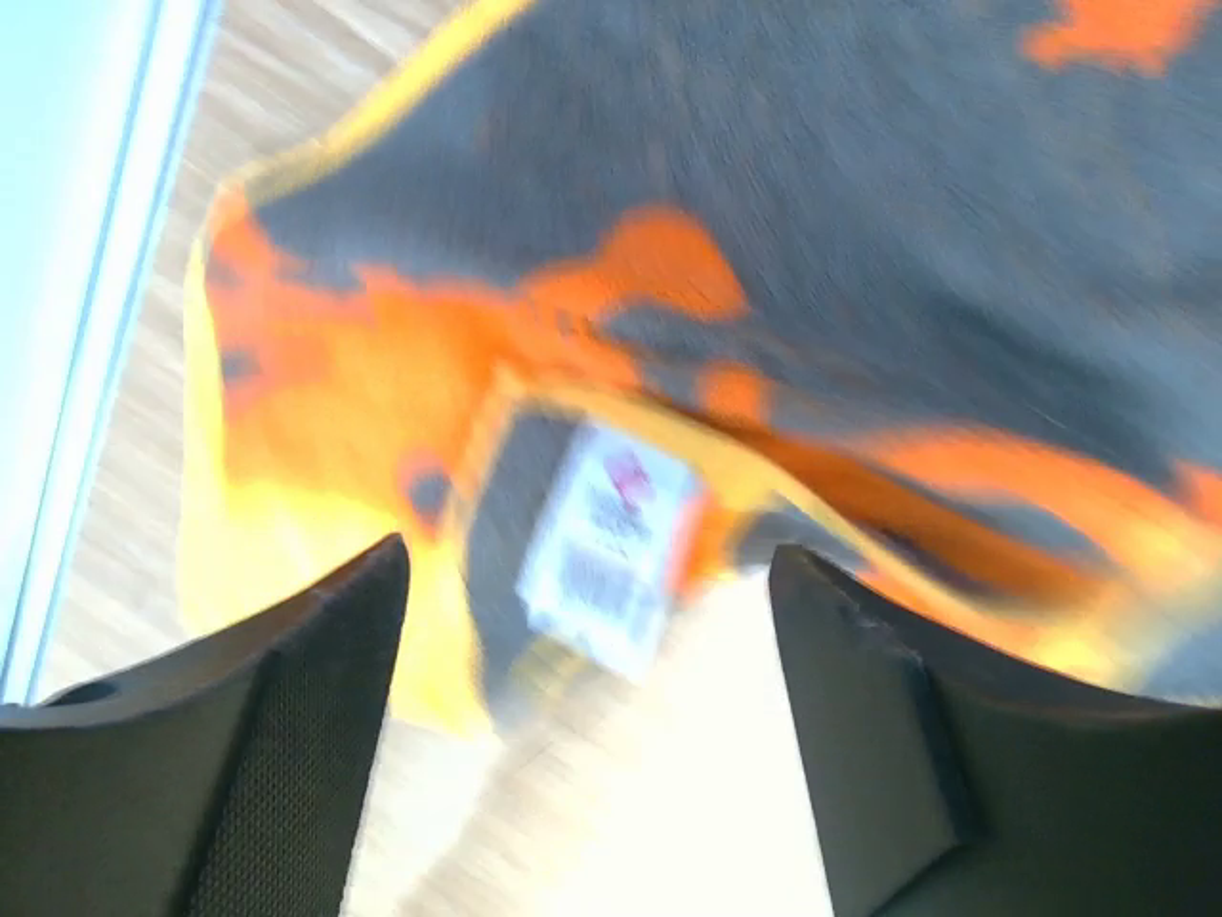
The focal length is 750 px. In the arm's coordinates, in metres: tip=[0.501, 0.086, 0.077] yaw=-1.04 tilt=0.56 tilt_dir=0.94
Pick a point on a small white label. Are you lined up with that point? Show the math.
Small white label: at (600, 554)
Going straight down, the gripper lands at: (629, 491)
Offset right in the image: about -0.007 m
Offset up in the image: about -0.020 m
Image right, in the arm's axes = (cos(yaw), sin(yaw)) = (cos(-1.04), sin(-1.04)) = (0.506, -0.862)
Image up, in the arm's axes = (-sin(yaw), cos(yaw)) = (0.862, 0.506)
Move = offset right * image right + offset up * image up = -0.007 * (0.506, -0.862) + (-0.020) * (0.862, 0.506) = (-0.021, -0.004) m
Goal = tip + move = (0.501, 0.086) + (-0.021, -0.004) = (0.480, 0.082) m
Length of the move = sqrt((-0.021)^2 + (-0.004)^2) = 0.021 m
Lined up (within 0.02 m)? 0.021 >= 0.02, so no
